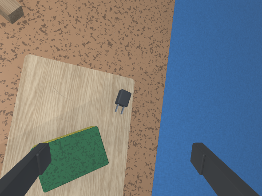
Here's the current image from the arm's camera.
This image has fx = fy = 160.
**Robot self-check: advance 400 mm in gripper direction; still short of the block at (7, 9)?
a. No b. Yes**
a

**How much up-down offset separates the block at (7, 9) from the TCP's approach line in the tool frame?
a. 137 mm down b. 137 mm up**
b

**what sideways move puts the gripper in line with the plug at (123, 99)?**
4 mm right

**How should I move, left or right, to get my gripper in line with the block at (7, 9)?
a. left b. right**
a

